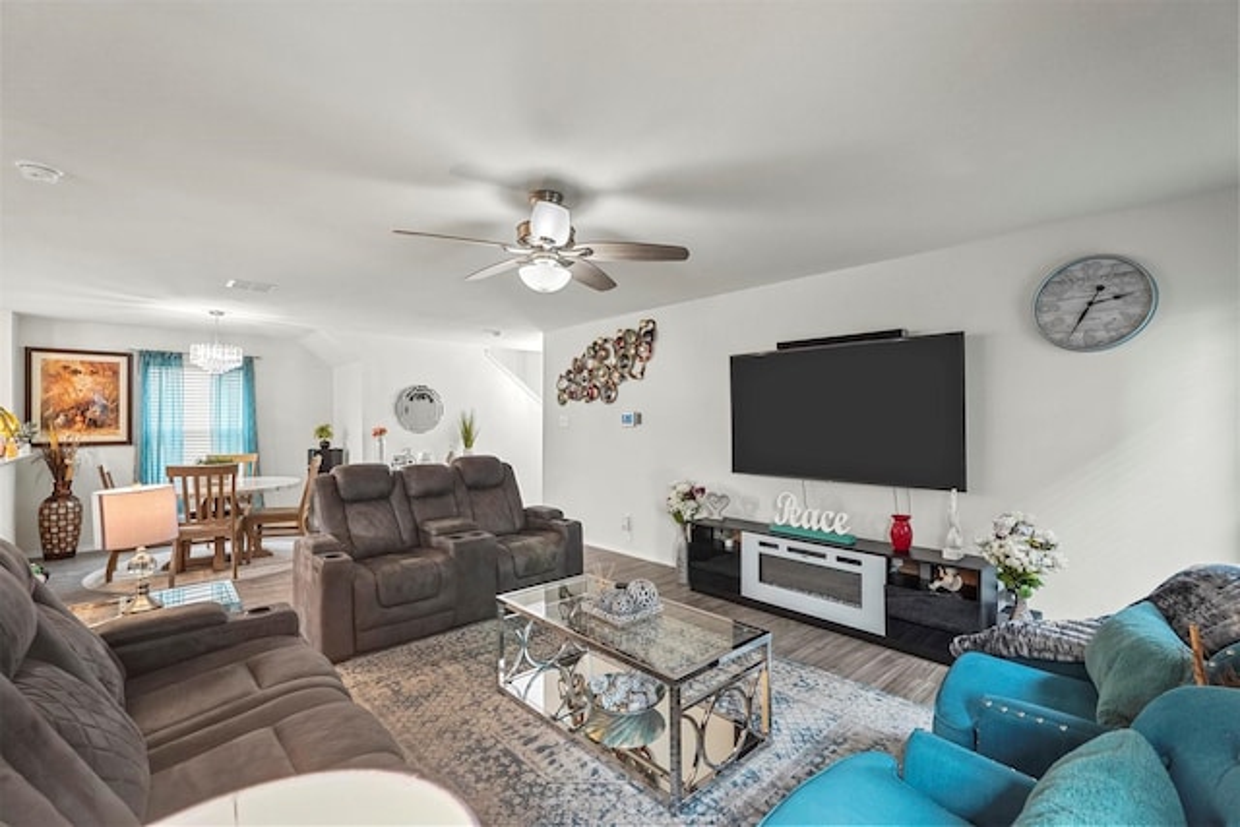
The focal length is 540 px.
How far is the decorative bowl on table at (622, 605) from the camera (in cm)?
260.5
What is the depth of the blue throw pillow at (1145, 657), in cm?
148.5
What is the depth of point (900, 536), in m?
3.31
